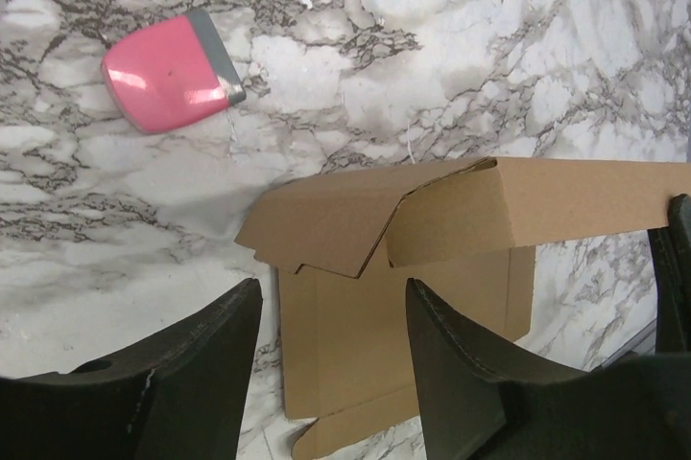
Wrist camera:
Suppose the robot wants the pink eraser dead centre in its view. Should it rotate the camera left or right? left
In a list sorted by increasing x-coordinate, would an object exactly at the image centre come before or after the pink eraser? after
